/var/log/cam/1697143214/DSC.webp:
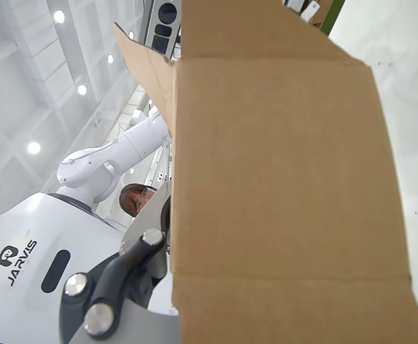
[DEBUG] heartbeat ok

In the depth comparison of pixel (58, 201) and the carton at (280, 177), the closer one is the carton at (280, 177).
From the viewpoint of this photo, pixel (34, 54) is 319.3 cm away.
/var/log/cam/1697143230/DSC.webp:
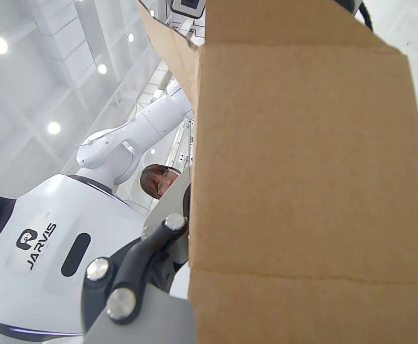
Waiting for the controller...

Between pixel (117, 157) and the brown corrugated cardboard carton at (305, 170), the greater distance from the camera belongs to pixel (117, 157).
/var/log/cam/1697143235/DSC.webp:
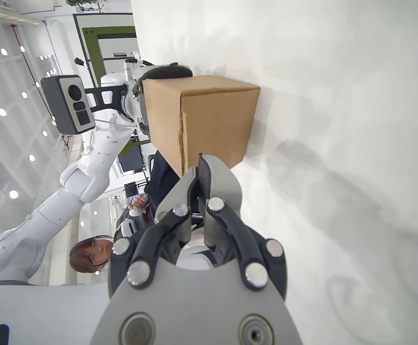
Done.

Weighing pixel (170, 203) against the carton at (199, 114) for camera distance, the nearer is pixel (170, 203).
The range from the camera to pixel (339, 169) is 9.7 cm.
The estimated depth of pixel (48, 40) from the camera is 407.0 cm.
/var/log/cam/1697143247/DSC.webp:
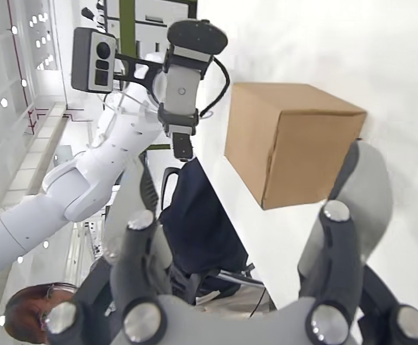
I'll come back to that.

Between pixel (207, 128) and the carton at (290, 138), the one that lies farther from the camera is pixel (207, 128).
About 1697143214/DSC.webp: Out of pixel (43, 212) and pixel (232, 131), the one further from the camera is pixel (43, 212).
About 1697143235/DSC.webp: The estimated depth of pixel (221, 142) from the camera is 14.3 cm.
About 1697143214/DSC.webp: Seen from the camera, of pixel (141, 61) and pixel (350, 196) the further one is pixel (141, 61).
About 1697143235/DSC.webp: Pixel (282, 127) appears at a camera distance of 12.7 cm.
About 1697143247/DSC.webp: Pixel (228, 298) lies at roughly 93.6 cm from the camera.
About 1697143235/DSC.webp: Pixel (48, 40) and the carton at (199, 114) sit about 702.5 cm from each other.
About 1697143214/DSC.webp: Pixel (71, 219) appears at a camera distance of 35.2 cm.
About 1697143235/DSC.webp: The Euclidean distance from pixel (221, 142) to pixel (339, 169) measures 9.1 cm.
